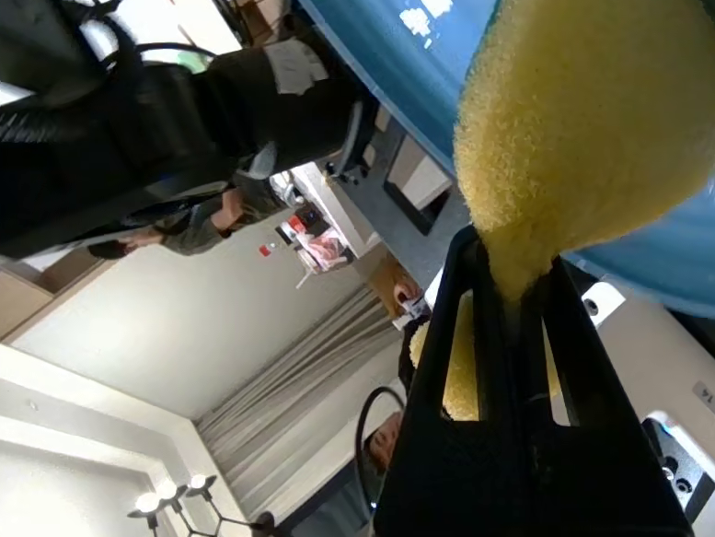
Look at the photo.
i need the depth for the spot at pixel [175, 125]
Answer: It's 345 mm away.
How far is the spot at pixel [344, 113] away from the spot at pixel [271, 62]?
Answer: It comes to 57 mm.
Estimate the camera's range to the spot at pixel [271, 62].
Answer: It's roughly 383 mm from the lens.
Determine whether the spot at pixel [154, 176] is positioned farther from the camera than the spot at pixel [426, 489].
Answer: Yep.
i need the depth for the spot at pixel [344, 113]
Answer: 408 mm from the camera.
